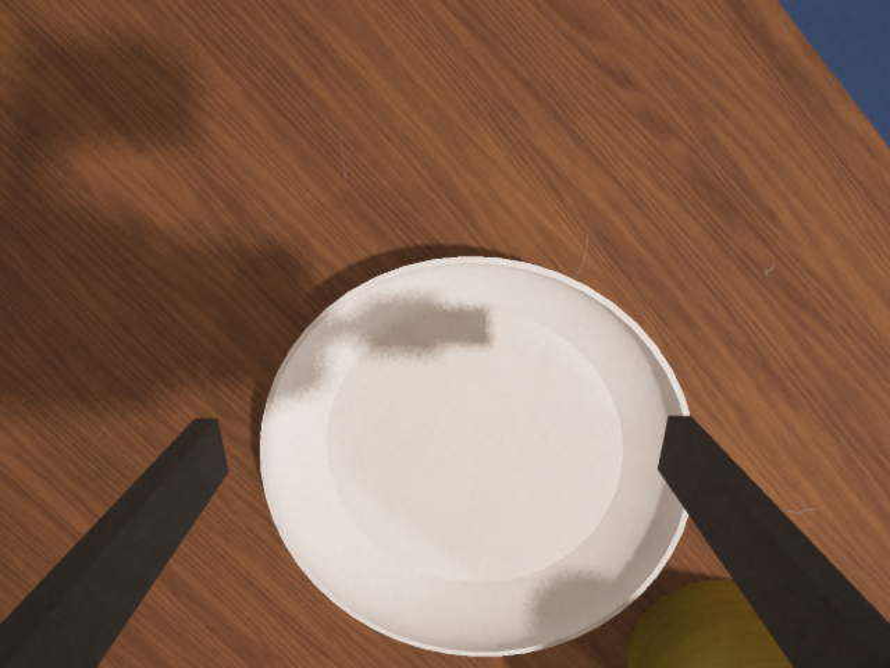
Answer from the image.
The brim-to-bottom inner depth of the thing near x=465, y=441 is 0.017 m.
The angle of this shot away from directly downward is 13°.
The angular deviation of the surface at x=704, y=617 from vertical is 0°.
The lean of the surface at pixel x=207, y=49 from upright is 90°.
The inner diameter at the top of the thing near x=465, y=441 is 0.161 m.
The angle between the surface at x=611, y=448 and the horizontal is 0°.
